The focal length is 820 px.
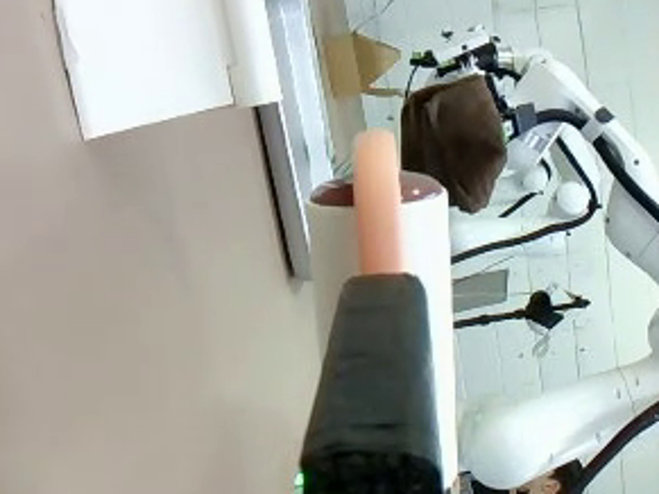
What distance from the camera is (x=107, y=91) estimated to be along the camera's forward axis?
0.407 m

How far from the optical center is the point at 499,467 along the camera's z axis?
105.8 centimetres

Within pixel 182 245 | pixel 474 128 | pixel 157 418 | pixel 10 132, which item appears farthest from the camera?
pixel 474 128

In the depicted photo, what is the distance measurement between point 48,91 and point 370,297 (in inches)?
10.90

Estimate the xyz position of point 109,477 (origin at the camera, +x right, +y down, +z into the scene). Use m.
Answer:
(-0.106, 0.107, 0.370)

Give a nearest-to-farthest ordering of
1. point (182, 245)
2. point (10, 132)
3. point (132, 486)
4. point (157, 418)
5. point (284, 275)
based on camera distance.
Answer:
1. point (10, 132)
2. point (132, 486)
3. point (157, 418)
4. point (182, 245)
5. point (284, 275)

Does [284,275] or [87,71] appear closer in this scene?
[87,71]

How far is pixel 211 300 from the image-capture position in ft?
1.905

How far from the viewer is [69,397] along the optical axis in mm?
348

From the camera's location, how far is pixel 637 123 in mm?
3820

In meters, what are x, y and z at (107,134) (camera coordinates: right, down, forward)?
(-0.121, -0.063, 0.436)

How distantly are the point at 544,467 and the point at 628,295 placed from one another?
3.133 meters

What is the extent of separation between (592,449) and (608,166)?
41.2cm

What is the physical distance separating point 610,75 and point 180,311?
3.718m

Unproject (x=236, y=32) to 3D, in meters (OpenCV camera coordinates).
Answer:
(-0.050, -0.115, 0.427)

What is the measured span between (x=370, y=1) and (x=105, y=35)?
12.335ft

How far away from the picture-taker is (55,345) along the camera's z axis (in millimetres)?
343

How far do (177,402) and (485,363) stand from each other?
3.728 meters

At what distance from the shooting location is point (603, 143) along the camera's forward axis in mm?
1159

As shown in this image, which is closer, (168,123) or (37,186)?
(37,186)

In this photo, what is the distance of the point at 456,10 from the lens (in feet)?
12.812

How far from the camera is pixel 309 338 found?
92.5 centimetres

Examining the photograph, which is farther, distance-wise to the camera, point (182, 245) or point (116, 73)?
point (182, 245)
